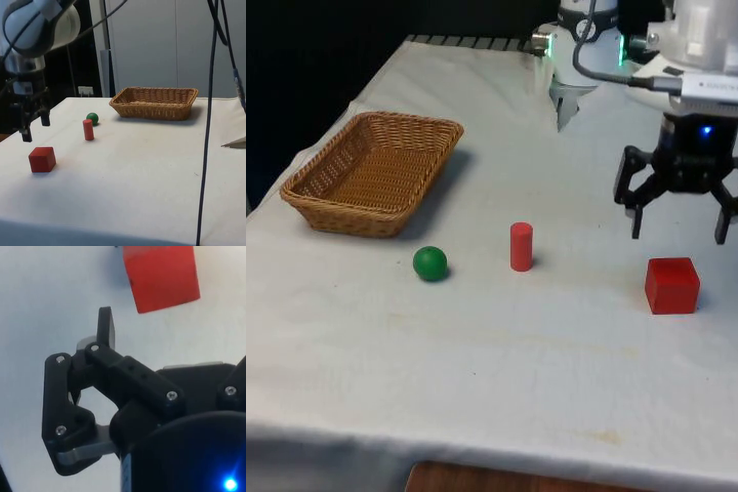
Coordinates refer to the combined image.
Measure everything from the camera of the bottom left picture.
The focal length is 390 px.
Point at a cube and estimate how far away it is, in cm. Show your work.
Location: (159, 264)
Endpoints: (127, 274), (194, 257)
Apparent size = √((194 − 127)² + (274 − 257)²) = 69 px
Physical size ≈ 4.9 cm
Depth = focal length × physical size / apparent size = 390 × 4.9 / 69 = 27.7 cm
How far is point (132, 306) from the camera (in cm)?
35.8
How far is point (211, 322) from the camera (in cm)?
37.1
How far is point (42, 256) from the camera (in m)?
0.327
